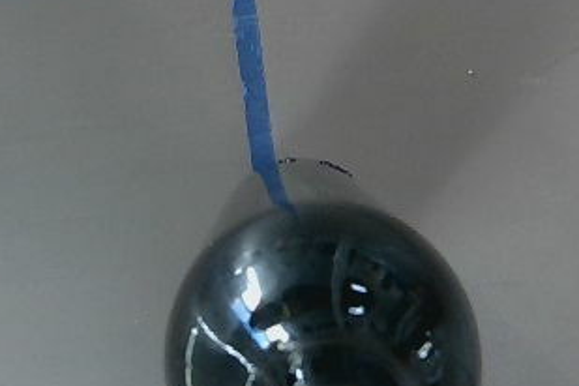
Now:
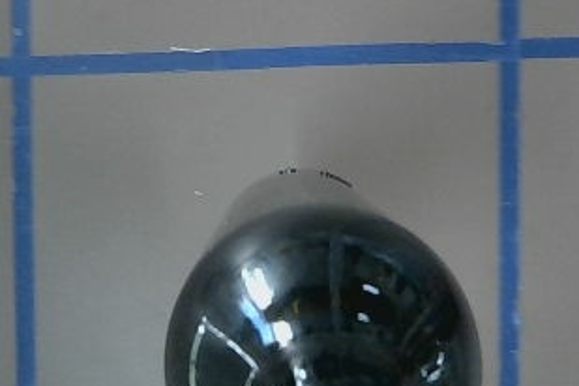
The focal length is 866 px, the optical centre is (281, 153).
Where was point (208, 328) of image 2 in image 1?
moved
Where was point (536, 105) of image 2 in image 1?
out of view
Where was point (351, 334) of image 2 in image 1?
moved
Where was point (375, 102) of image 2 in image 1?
out of view
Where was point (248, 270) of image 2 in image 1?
moved
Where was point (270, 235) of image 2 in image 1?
moved
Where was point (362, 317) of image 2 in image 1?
moved
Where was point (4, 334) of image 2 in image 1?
hidden
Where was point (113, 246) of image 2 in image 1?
[370, 149]
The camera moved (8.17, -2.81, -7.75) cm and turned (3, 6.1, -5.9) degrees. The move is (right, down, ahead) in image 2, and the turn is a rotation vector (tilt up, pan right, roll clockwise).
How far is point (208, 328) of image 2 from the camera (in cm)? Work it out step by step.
In image 1: it moved, so can't triangulate
Depth by eye ≈ 18.6 cm
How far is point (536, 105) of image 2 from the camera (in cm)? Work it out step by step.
In image 1: out of view, so can't triangulate
Depth by eye ≈ 42.5 cm
